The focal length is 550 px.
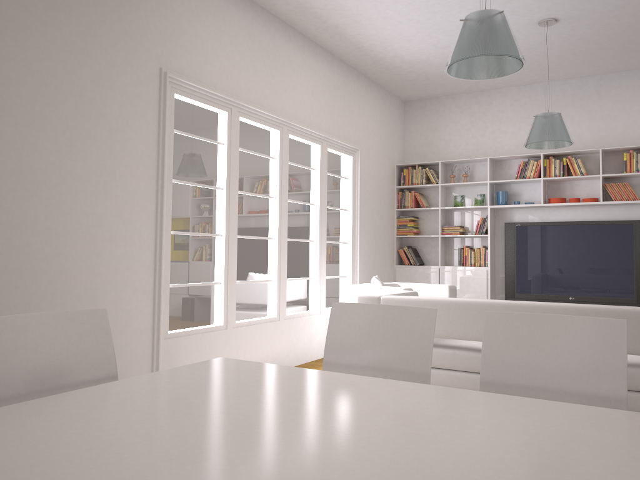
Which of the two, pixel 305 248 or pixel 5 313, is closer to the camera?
pixel 5 313

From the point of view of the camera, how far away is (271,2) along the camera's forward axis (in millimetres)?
5200

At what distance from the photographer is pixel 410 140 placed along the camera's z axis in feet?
27.4

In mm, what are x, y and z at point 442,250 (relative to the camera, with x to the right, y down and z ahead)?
(1705, 306, 7734)

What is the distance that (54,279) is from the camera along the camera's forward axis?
3.38 meters

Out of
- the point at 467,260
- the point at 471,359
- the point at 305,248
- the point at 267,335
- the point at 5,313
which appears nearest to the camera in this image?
the point at 5,313

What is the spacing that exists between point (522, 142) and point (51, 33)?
6049mm

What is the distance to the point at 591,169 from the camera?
7018 mm

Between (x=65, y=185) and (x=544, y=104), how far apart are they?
6235 mm

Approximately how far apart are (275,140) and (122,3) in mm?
2043

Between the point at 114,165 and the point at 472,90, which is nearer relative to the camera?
the point at 114,165

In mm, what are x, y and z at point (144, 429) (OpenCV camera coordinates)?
(-405, 464, 1277)

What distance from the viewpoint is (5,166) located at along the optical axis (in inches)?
123

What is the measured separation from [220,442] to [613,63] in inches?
279

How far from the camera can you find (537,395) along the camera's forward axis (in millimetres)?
1940

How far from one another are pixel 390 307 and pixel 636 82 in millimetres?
6215

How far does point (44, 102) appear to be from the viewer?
3344 mm

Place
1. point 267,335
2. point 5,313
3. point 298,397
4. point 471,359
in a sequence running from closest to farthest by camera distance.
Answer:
1. point 298,397
2. point 5,313
3. point 471,359
4. point 267,335

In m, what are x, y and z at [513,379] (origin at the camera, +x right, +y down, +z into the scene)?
(0.69, 0.54, 1.99)

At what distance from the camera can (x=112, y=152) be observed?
376 cm

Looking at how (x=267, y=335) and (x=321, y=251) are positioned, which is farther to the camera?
(x=321, y=251)

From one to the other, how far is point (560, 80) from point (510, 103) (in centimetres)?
69

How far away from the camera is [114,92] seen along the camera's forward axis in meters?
3.78
